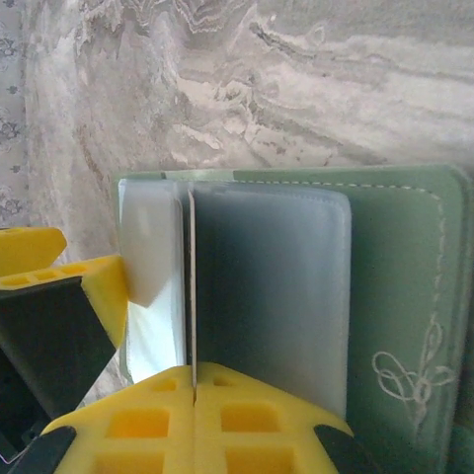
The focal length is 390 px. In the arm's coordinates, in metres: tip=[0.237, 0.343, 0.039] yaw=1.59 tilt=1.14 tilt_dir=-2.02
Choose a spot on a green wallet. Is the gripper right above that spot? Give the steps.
Green wallet: at (406, 276)
Spot straight below the gripper: (237, 373)
Error right in the picture: about 0.042 m
Error up in the picture: about 0.028 m
Picture right, in the arm's axes = (cos(yaw), sin(yaw)) = (cos(1.59), sin(1.59)) = (-0.019, 1.000)
Picture up, in the arm's axes = (-sin(yaw), cos(yaw)) = (-1.000, -0.019)
Move = error right * picture right + error up * picture up = 0.042 * (-0.019, 1.000) + 0.028 * (-1.000, -0.019) = (-0.029, 0.041) m
Target = tip + move = (0.237, 0.343) + (-0.029, 0.041) = (0.208, 0.384) m
Distance to move = sqrt((-0.029)^2 + 0.041^2) = 0.050 m
Lined up (within 0.02 m)? 0.050 >= 0.02, so no
